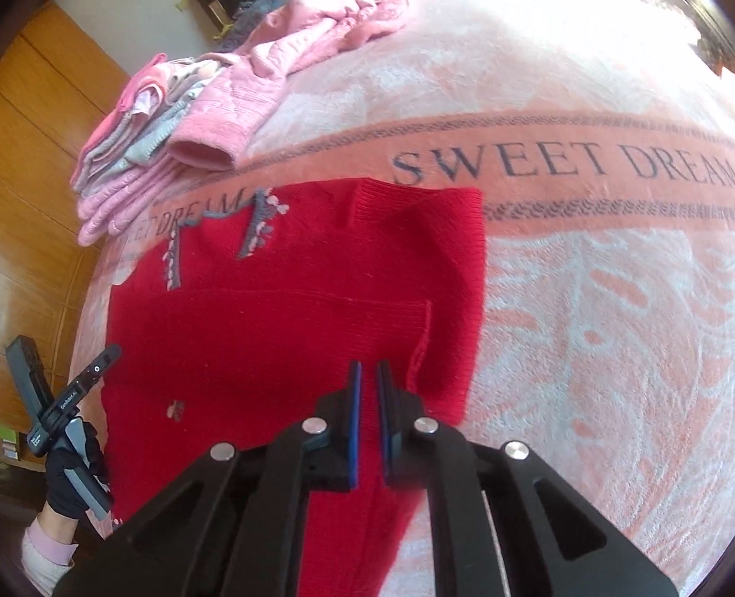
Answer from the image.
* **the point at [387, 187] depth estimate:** 21.3 centimetres
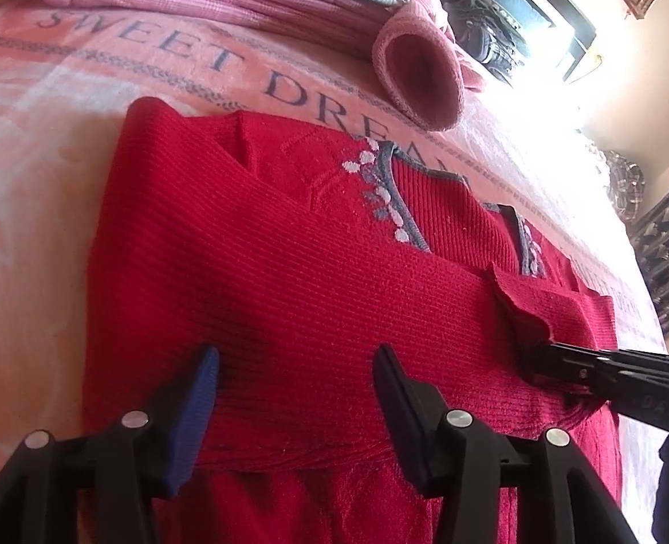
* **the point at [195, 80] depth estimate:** 19.1 centimetres
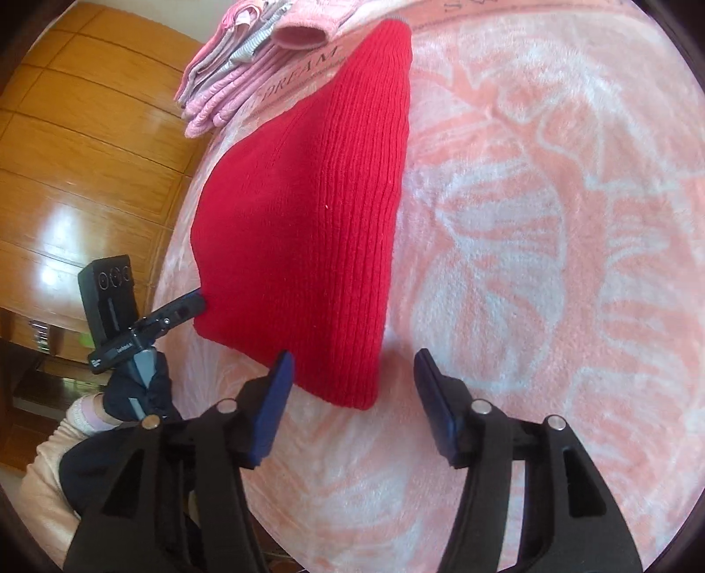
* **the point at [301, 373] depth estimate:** 13.7 centimetres
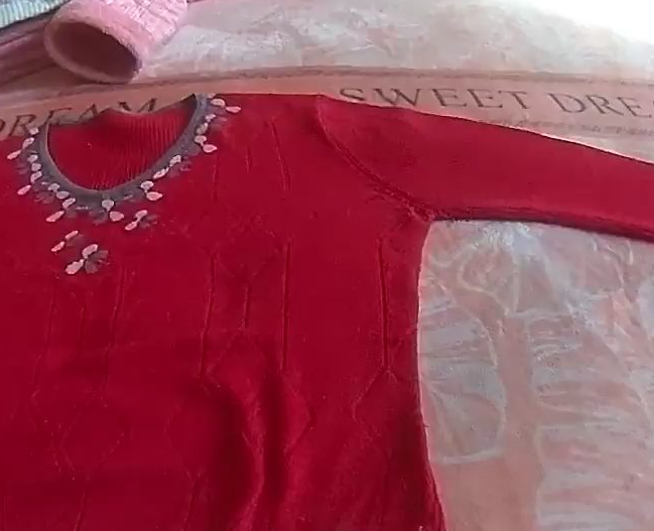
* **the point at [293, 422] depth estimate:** 30.9 centimetres
